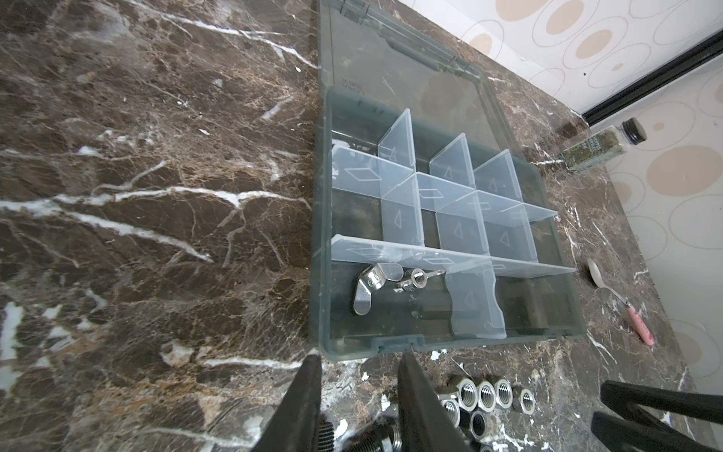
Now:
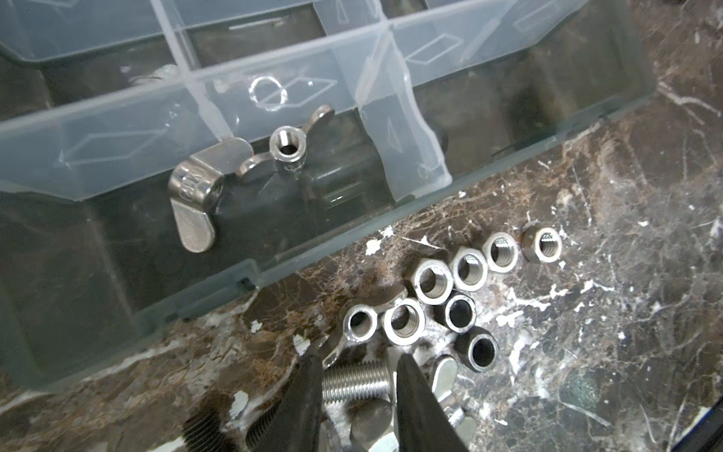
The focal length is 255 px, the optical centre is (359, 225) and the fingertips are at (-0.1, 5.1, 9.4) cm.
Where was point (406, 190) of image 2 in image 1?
[468, 330]
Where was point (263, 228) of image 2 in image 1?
[386, 315]
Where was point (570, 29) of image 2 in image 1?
[546, 281]
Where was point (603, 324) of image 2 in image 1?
out of view
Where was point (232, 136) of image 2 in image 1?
[395, 262]
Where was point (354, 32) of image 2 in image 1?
[477, 255]
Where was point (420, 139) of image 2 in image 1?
[492, 311]
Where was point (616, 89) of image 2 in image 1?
[568, 323]
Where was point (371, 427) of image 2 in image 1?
out of view
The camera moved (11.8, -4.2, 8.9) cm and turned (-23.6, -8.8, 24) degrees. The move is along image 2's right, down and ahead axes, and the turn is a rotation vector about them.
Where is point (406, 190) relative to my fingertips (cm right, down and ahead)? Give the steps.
In image 1: (468, 330)
Lens distortion: small
With the camera's turn undone = (468, 330) rotated by (23.6, 8.8, -24) degrees = (525, 163)
Shift in x = 525 − 406 = 119 px
Pixels from centre = 525 − 359 = 166 px
Depth = (focal length × move right − pixels from centre × move ahead) / shift = (255 × 11.8 − 166 × 8.9) / 119 = (3009 − 1477.4) / 119 = 1531.6 / 119 = 12.9 cm
Right of the camera ≈ 2.4 cm
Down from the camera ≈ -1.6 cm
From the fingertips = (right, down, depth) − fingertips = (2.4, -1.6, 12.9) − (-0.1, 5.1, 9.4) = (2.5, -6.7, 3.5) cm
Would the fingertips close on that exact spot? no
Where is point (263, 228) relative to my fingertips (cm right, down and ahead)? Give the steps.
In image 1: (386, 315)
Lens distortion: small
With the camera's turn undone = (386, 315) rotated by (23.6, 8.8, -24) degrees = (436, 184)
Shift in x = 436 − 263 = 173 px
Pixels from centre = 436 − 359 = 77 px
Depth = (focal length × move right − pixels from centre × move ahead) / shift = (255 × 11.8 − 77 × 8.9) / 173 = (3009 − 685.3) / 173 = 2323.7 / 173 = 13.4 cm
Right of the camera = (x − centre x) × depth / focal length = (263 − 359) × 13.4 / 255 = -5.0 cm
Down from the camera = (y − centre y) × depth / focal length = (228 − 225) × 13.4 / 255 = 0.2 cm
From the fingertips = (right, down, depth) − fingertips = (-5.0, 0.2, 13.4) − (-0.1, 5.1, 9.4) = (-4.9, -4.9, 4.0) cm
Would the fingertips close on that exact spot? no
